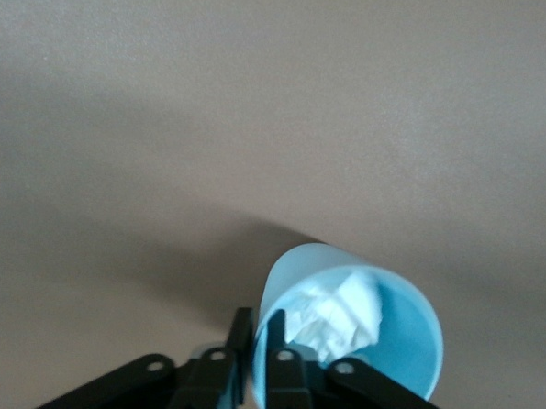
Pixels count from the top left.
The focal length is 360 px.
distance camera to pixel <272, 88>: 19.1 centimeters
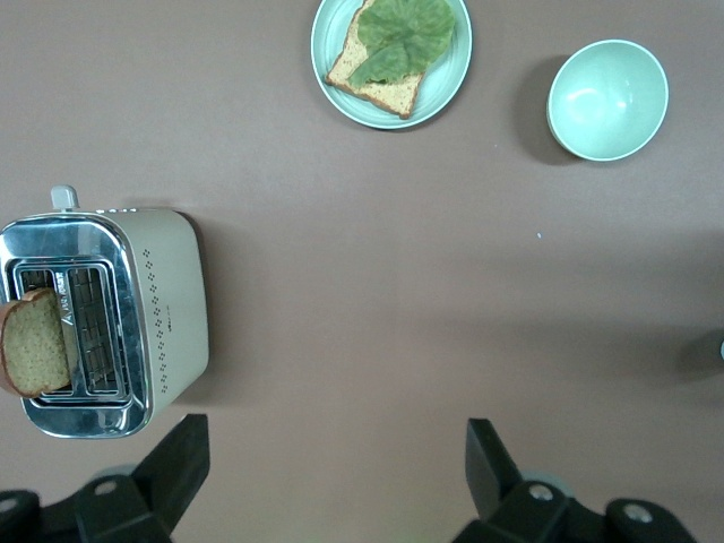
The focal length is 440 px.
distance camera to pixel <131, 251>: 45.2 centimeters
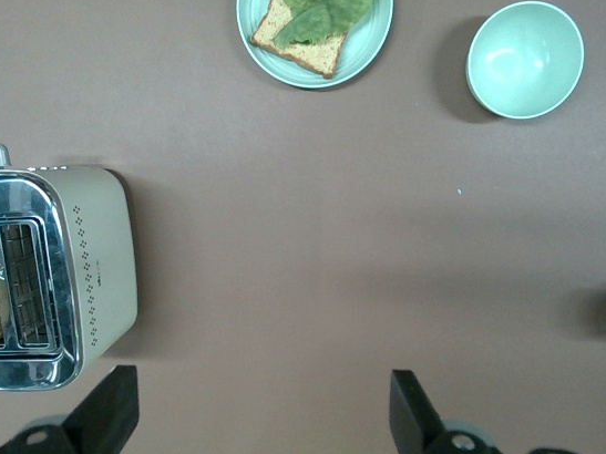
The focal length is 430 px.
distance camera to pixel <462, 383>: 64.4 centimeters
